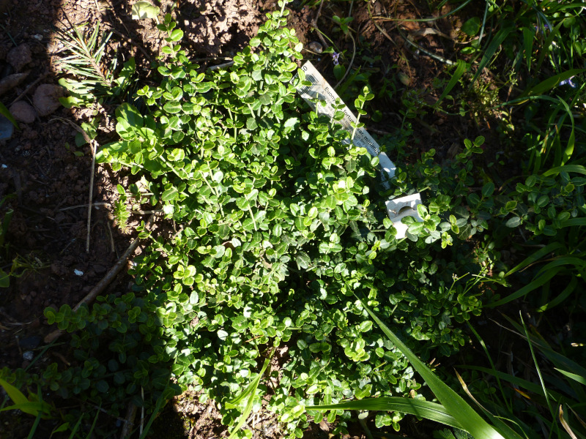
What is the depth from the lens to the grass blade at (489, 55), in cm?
86.5
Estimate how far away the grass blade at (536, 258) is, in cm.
71.1
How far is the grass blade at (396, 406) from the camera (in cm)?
58.2
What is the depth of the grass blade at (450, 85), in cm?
85.0
